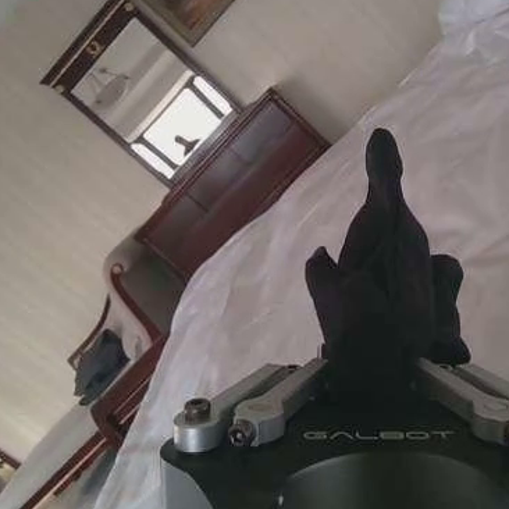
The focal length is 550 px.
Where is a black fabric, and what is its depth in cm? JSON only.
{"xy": [103, 362], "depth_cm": 319.0}
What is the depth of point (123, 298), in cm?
290.6
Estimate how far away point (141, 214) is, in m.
3.550
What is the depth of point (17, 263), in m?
3.575
